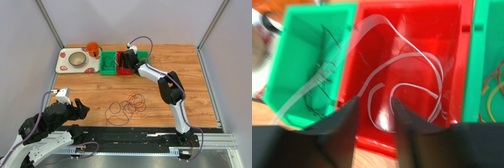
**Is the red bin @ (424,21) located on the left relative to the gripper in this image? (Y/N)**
N

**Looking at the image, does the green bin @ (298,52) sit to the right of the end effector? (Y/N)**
N

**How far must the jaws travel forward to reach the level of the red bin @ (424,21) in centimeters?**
8.7 cm

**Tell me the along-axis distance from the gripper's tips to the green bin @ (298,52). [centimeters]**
9.6 cm

